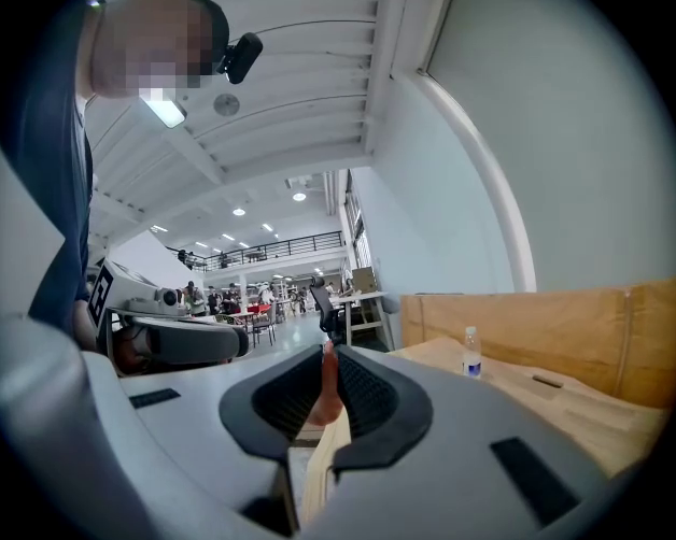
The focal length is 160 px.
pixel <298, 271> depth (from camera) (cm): 448.4
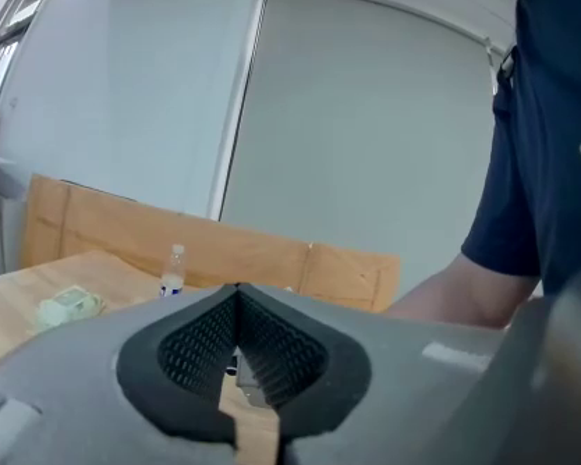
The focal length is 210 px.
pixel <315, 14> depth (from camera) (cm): 87.6
